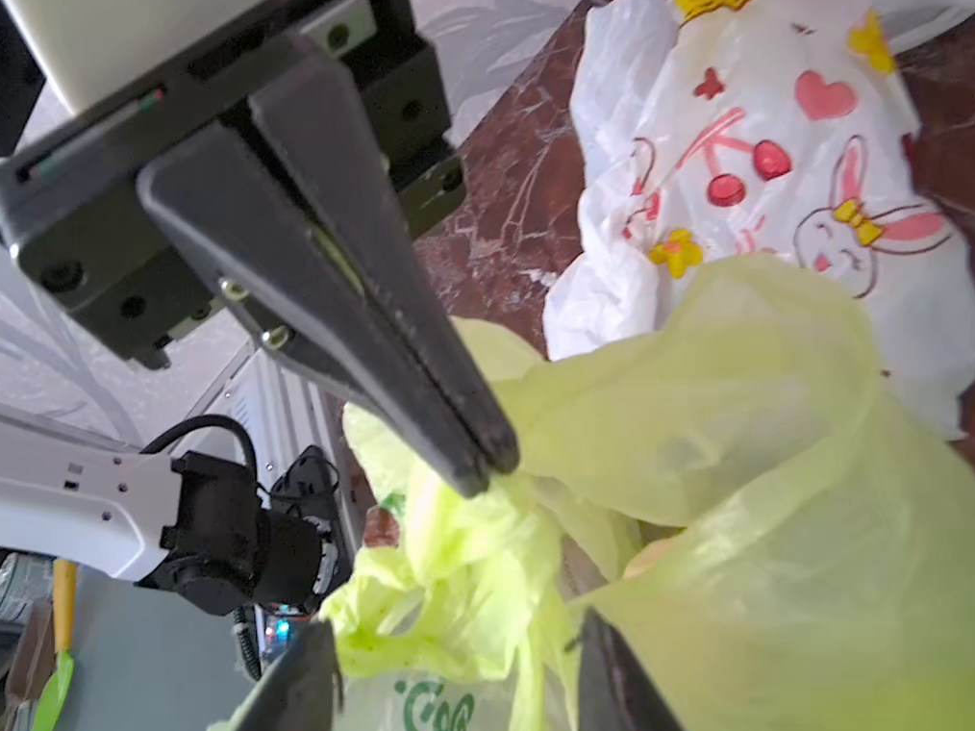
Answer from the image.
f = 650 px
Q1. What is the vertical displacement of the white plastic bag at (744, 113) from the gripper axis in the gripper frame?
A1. up: 0.7cm

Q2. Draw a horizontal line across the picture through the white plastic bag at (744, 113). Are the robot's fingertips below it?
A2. yes

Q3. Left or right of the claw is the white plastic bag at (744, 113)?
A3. right

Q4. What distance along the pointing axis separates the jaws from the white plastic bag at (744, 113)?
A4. approximately 28.7cm

